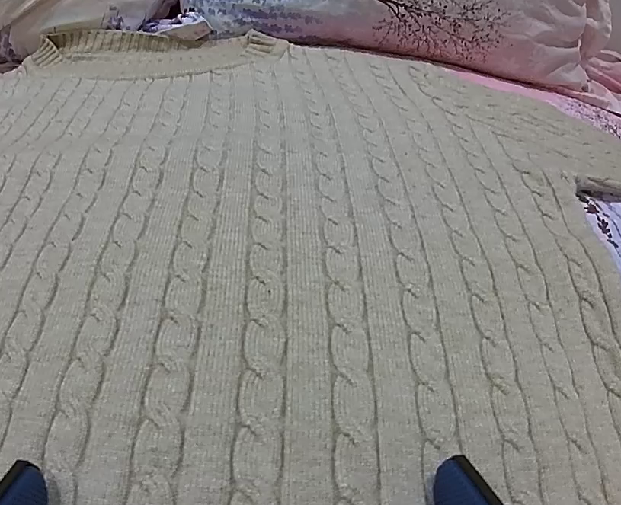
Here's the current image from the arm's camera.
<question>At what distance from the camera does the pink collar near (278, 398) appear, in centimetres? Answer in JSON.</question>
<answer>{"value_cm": null}</answer>
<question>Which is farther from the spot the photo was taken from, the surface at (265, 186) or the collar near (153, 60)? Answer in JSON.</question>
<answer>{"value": "collar near (153, 60)"}</answer>
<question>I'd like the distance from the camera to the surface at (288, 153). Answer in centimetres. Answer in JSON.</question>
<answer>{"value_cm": 23.0}</answer>
